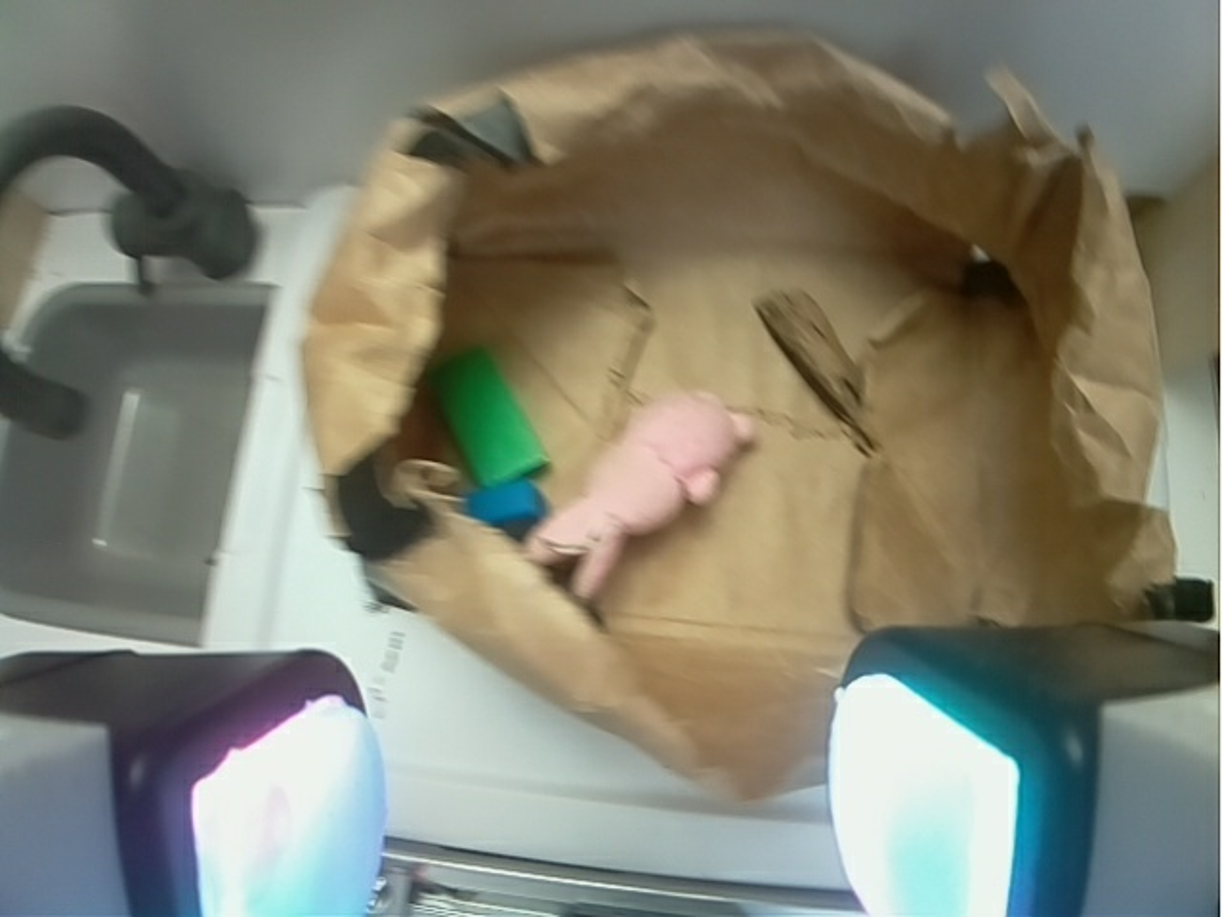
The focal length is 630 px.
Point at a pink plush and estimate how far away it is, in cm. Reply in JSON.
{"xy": [652, 478], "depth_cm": 23.1}
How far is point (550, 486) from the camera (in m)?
0.270
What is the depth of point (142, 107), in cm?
26.8
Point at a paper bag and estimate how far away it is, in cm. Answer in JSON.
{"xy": [1070, 287], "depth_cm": 17.5}
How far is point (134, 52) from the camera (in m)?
0.239
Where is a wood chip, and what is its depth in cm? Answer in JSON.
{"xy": [818, 358], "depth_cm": 26.5}
